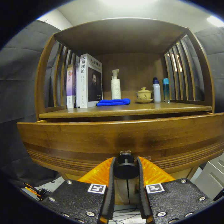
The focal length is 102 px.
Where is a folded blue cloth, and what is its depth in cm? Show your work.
Pixel: (113, 102)
Endpoints: (96, 103), (130, 101)
Size in the image = √((130 − 96)² + (103 − 101)²) = 34 px
Physical size ≈ 14.6 cm
Distance from the camera = focal length × physical size ÷ size in the image = 102 × 14.6 ÷ 34 = 43.8 cm
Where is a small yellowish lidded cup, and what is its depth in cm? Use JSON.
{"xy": [143, 94], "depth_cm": 44.5}
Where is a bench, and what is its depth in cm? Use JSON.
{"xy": [126, 109], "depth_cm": 24.4}
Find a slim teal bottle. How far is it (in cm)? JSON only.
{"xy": [166, 90], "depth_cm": 47.5}
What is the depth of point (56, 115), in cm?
23.2
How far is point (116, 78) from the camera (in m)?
0.459
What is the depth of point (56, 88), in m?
0.318
